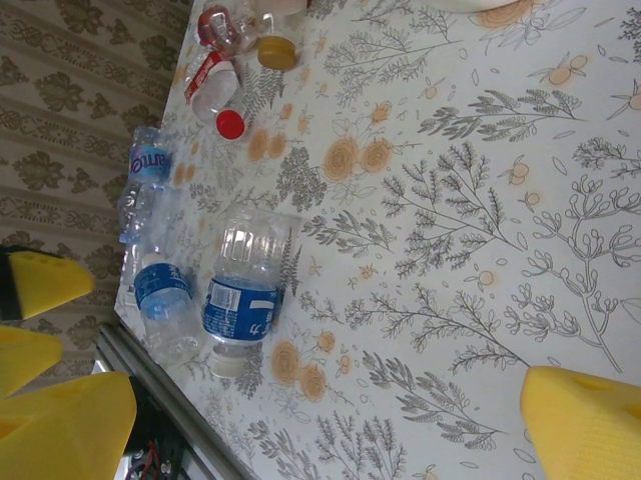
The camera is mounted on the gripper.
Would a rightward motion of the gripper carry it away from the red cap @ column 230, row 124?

Yes

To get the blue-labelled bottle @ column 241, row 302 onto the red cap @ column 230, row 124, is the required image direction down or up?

up

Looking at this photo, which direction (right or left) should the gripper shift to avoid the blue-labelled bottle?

right

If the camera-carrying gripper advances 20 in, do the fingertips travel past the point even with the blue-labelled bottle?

Yes

